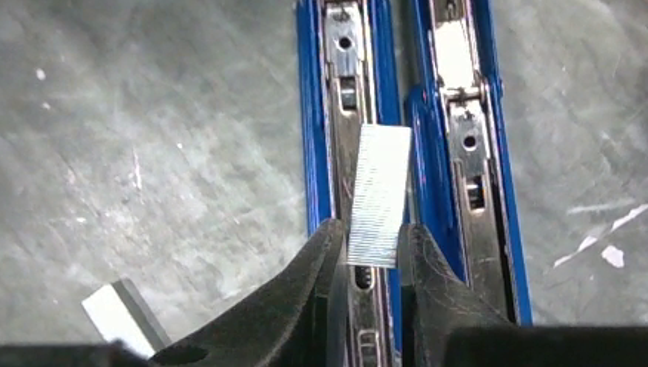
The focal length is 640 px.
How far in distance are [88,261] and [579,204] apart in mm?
171

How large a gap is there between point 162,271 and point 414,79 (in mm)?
109

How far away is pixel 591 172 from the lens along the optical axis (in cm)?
21.7

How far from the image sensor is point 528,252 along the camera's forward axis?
0.722 feet

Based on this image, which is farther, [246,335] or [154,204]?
[154,204]

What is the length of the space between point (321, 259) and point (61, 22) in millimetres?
158

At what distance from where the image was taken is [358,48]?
197mm

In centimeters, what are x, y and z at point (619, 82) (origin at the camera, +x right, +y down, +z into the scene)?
(10.5, -3.6, 21.5)

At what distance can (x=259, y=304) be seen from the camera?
0.323 ft

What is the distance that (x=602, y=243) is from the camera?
0.715ft

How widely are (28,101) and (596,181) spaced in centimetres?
19.9

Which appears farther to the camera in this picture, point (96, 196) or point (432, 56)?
point (96, 196)

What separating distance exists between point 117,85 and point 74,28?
0.02 m

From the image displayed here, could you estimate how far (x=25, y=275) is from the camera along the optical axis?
23.3cm

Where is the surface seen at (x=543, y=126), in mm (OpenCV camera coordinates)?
(78, -20, 218)

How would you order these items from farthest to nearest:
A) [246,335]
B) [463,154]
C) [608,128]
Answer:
[608,128]
[463,154]
[246,335]

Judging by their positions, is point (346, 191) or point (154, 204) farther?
point (154, 204)

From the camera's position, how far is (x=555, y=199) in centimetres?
21.9

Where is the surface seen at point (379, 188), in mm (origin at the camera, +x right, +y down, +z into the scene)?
(13, 1, 151)

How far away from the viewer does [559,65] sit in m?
0.22

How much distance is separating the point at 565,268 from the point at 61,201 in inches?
6.93

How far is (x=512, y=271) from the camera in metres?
0.20

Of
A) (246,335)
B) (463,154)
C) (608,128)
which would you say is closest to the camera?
(246,335)
